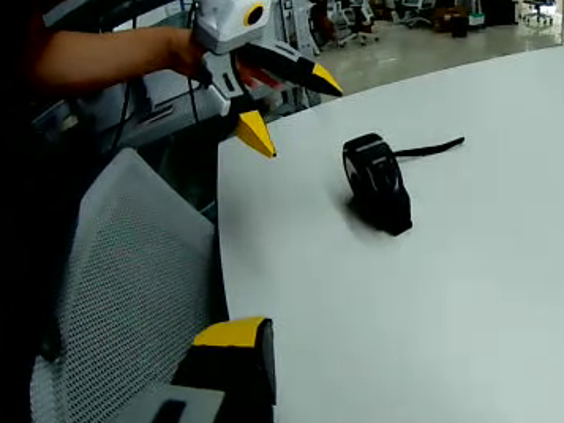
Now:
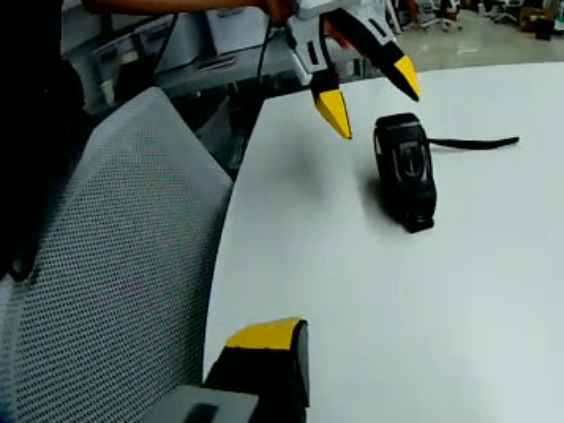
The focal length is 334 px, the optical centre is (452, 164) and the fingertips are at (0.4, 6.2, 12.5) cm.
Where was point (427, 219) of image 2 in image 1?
[406, 222]
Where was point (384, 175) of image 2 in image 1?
[359, 191]
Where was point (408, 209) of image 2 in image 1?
[386, 216]
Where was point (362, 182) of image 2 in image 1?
[337, 201]
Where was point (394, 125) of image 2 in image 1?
[362, 146]
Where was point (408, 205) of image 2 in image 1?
[385, 213]
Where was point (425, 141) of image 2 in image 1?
[392, 155]
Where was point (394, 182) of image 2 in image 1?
[370, 195]
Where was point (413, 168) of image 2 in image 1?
[388, 180]
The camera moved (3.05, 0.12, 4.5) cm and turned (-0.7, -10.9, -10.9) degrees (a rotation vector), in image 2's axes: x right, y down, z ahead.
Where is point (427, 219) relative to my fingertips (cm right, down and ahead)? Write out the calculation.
Same point in image 1: (406, 222)
Lens distortion: small
Corrected for the turn = (406, 222) rotated by (0.7, 10.9, 10.9) degrees = (460, 214)
Parallax in x = 460 − 427 = 33 px
Pixels from centre = 460 − 452 = 8 px
Depth = (focal length × move right − pixels from centre × move ahead) ÷ parallax = (334 × 3.05 − 8 × 4.5) ÷ 33 = (1018.7 − 36) ÷ 33 = 982.7 ÷ 33 = 29.8 cm
Right of the camera = (x − centre x) × depth ÷ focal length = (427 − 452) × 29.8 ÷ 334 = -2.2 cm
Down from the camera = (y − centre y) × depth ÷ focal length = (219 − 164) × 29.8 ÷ 334 = 4.9 cm
Offset = (right, down, depth) − fingertips = (-2.2, 4.9, 29.8) − (0.4, 6.2, 12.5) = (-2.6, -1.3, 17.3) cm
Between the fingers? no
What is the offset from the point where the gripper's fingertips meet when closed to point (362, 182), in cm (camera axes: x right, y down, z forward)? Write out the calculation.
Same point in image 1: (337, 201)
Lens distortion: too large to triangulate
Depth by eye ≈ 36.2 cm
Right of the camera ≈ -10.0 cm
Down from the camera ≈ 1.9 cm
Offset = (right, down, depth) − fingertips = (-10.0, 1.9, 36.2) − (0.4, 6.2, 12.5) = (-10.4, -4.3, 23.7) cm
Between the fingers? no
